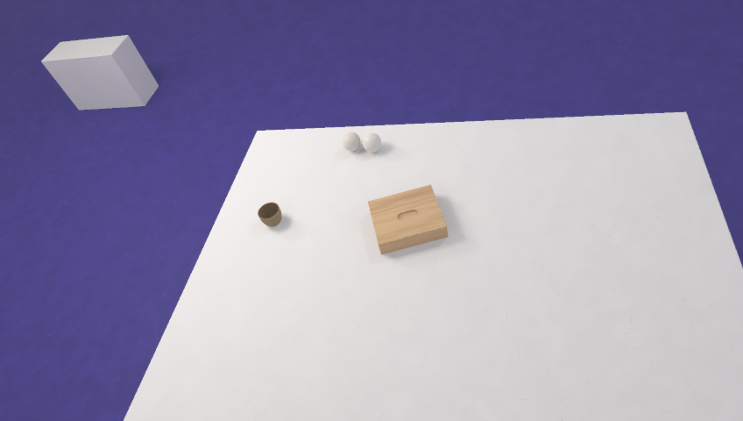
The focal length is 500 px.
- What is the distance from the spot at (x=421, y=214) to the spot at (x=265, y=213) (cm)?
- 33 centimetres
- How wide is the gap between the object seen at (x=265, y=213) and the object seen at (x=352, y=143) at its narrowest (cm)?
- 21 centimetres
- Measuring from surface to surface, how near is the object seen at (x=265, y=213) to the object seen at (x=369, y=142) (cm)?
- 23 centimetres
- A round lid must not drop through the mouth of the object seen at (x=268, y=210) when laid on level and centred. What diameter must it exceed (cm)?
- 4 centimetres
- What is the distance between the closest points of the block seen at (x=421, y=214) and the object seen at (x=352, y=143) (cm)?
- 18 centimetres
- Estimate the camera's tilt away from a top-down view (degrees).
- 43 deg
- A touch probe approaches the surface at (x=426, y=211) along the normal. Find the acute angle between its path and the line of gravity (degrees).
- 0 deg
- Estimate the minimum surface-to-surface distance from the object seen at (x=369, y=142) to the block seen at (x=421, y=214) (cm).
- 16 centimetres
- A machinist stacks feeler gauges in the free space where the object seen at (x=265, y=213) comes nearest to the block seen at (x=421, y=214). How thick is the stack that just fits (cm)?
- 18 centimetres
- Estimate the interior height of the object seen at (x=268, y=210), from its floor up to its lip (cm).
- 3 centimetres
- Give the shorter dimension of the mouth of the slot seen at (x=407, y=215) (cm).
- 2 centimetres
